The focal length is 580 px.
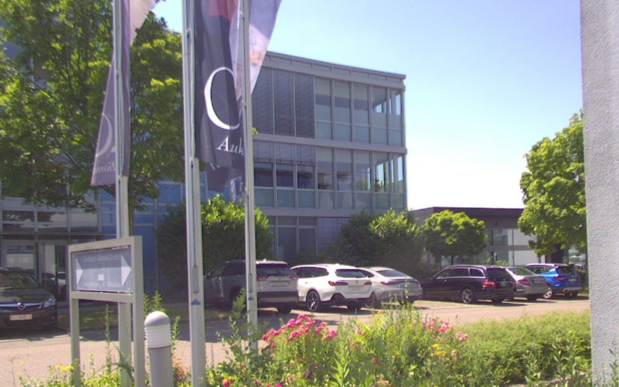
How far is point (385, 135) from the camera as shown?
108ft

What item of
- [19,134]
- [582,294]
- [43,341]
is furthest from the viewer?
[582,294]

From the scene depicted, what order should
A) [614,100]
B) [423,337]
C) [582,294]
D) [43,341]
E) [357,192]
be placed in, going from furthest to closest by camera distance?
[357,192] → [582,294] → [43,341] → [423,337] → [614,100]

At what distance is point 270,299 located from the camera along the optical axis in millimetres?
16472

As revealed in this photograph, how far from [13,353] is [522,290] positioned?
18.6 m

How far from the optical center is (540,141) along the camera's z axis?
1337 inches

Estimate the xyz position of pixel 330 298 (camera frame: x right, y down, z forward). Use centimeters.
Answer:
(68, 314, 1759)

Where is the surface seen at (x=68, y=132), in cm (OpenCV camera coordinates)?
(-666, -160, 1656)

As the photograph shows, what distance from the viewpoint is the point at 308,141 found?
30.1 metres

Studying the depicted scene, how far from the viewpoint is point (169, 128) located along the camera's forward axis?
14.7 metres

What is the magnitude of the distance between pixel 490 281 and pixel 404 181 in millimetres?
12305

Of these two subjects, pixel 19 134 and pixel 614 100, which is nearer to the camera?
pixel 614 100

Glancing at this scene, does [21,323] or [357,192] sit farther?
[357,192]

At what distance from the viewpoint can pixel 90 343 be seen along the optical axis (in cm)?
1179

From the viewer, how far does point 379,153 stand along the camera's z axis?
106 feet

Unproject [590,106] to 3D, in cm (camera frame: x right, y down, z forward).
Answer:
(302, -91, 619)

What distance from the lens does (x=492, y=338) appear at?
8746mm

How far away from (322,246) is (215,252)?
8.71 m

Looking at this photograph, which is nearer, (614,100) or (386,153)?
(614,100)

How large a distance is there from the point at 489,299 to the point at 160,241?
13.1 m

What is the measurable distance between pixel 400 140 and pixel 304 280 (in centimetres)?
1653

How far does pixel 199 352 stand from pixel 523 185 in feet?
89.0

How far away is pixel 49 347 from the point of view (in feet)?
36.9
